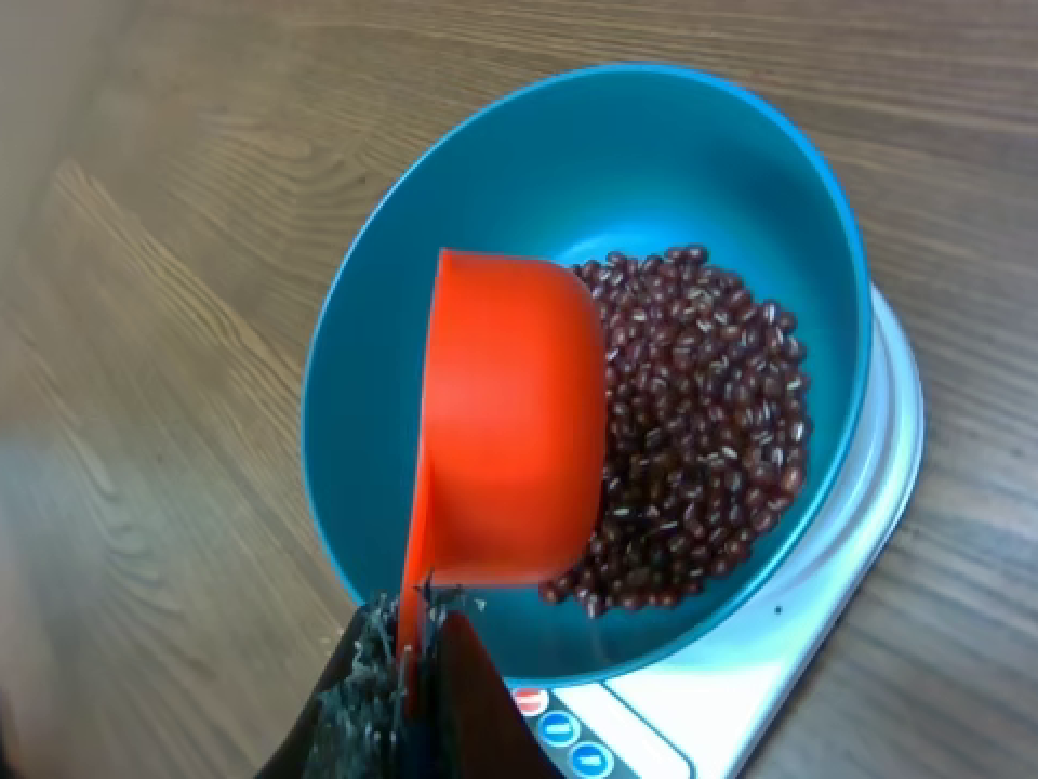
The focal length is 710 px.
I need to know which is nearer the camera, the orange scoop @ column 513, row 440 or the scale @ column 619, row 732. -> the orange scoop
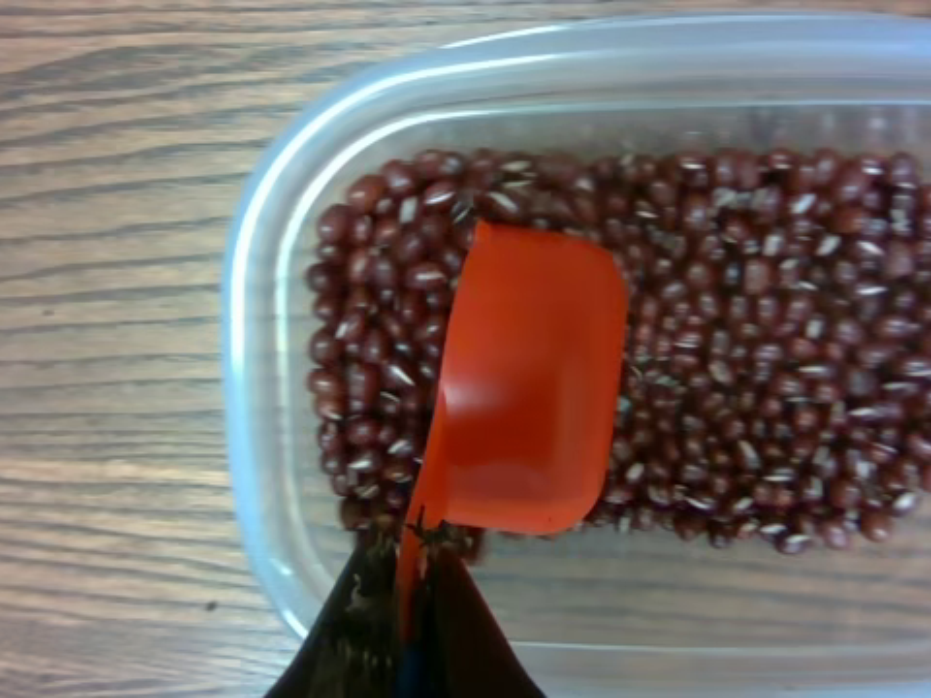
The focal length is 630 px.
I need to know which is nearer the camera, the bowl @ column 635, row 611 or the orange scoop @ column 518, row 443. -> the orange scoop
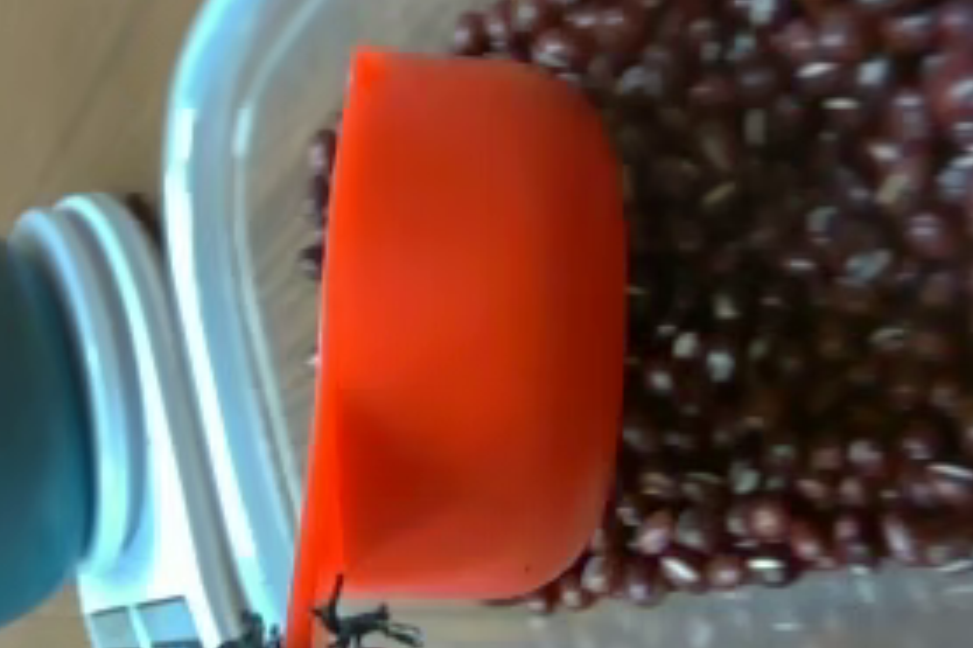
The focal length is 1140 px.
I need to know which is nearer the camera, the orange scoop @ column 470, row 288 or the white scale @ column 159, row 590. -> the orange scoop
